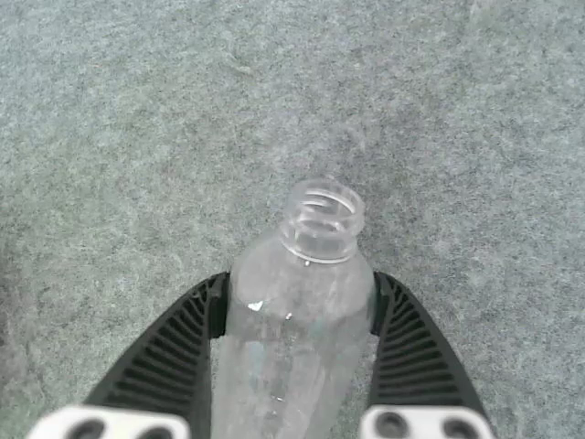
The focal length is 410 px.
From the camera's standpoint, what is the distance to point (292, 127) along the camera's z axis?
272mm

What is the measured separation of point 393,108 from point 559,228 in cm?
11.9

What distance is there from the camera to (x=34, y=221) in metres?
0.274

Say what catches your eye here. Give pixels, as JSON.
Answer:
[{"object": "uncapped bottle", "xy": [322, 224]}]

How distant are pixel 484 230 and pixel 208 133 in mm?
184

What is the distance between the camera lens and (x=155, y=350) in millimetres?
96

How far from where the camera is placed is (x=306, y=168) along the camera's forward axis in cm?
26.0

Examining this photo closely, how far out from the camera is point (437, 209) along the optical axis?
0.241 metres

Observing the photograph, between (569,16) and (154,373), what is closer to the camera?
(154,373)

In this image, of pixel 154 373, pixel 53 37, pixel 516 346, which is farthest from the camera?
pixel 53 37

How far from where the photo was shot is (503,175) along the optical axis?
24.3cm

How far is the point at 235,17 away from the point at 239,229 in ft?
0.549

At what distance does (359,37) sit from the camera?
289 mm

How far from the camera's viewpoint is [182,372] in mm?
93

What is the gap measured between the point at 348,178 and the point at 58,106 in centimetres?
22.2

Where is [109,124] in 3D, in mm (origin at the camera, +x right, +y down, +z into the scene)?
(-135, -67, 293)

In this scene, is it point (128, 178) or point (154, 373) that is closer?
point (154, 373)

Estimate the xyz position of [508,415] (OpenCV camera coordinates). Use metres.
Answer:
(0.101, 0.095, 0.201)
